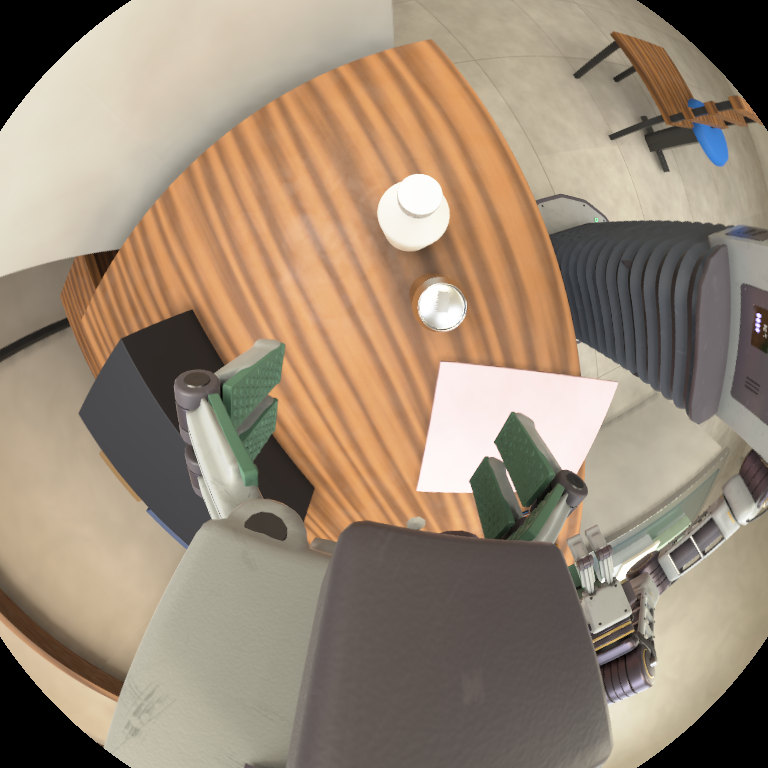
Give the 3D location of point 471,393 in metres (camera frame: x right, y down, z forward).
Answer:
(0.150, 0.016, 0.460)

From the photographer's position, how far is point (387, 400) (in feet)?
1.577

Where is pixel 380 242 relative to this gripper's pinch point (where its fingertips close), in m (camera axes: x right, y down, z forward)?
(-0.008, -0.226, 0.234)

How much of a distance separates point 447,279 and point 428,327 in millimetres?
59

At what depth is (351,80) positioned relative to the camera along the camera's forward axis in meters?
0.243

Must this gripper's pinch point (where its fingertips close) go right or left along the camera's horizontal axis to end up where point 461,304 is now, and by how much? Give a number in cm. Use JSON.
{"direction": "right", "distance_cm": 8.3}

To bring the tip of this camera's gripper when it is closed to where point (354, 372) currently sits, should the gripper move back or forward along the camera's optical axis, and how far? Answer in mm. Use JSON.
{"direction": "forward", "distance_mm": 326}

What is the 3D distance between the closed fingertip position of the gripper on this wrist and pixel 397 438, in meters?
0.390

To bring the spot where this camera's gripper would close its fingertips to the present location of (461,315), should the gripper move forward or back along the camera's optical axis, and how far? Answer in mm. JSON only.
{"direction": "forward", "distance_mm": 162}

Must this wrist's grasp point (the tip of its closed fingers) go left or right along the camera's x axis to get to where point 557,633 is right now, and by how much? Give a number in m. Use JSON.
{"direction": "right", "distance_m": 0.016}

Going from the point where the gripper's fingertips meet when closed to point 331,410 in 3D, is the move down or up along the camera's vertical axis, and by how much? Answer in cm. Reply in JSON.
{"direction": "down", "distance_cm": 2.9}

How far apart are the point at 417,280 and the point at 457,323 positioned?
0.095 metres

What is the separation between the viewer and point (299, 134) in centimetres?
29.1

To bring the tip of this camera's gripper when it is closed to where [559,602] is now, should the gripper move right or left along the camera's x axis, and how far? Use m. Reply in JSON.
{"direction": "right", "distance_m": 0.018}

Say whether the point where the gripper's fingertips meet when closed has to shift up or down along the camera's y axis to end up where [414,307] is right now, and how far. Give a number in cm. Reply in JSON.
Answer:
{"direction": "up", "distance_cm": 10.5}

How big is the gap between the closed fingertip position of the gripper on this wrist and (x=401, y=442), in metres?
0.396

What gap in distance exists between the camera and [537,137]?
76.0 centimetres

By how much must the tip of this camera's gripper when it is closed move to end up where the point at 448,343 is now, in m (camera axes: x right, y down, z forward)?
(0.100, -0.083, 0.296)

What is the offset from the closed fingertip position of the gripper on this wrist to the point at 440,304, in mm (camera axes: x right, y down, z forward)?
(60, -106, 157)

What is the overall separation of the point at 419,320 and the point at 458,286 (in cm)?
5.9
